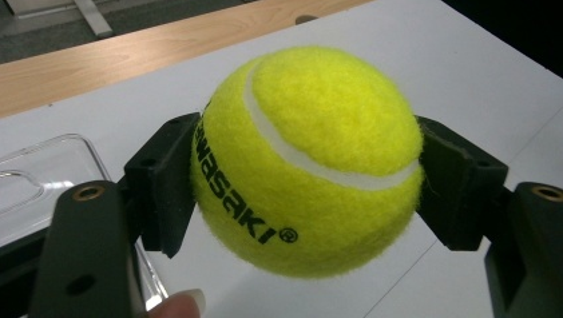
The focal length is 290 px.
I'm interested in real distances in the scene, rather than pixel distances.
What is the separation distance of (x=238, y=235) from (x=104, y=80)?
310mm

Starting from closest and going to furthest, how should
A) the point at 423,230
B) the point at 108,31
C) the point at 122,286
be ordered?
the point at 122,286 < the point at 423,230 < the point at 108,31

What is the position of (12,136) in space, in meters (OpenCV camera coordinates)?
(-0.221, -0.018, 0.235)

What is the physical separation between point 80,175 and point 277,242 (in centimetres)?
21.6

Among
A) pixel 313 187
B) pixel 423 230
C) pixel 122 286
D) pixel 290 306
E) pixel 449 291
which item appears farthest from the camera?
pixel 423 230

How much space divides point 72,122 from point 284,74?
0.254 meters

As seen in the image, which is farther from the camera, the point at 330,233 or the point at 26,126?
the point at 26,126

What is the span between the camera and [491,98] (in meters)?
0.379

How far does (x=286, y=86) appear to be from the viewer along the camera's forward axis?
0.248 feet

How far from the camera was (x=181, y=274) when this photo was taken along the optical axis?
7.80 inches

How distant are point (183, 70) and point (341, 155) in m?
0.281

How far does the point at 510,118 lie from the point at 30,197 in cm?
50.2

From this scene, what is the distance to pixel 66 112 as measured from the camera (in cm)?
25.7

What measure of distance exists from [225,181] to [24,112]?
0.902 ft

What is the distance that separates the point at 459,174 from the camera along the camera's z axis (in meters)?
0.080

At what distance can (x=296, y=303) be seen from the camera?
0.202 m

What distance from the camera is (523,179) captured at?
0.309 m

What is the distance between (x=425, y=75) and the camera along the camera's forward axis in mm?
380

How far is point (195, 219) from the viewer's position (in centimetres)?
22.1

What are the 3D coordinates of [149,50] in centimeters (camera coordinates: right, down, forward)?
(-15.8, -13.0, 34.3)

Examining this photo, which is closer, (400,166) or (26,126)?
(400,166)

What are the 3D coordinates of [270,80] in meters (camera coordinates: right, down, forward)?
(-0.003, -0.021, 0.078)

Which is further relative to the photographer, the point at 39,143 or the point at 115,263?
the point at 39,143
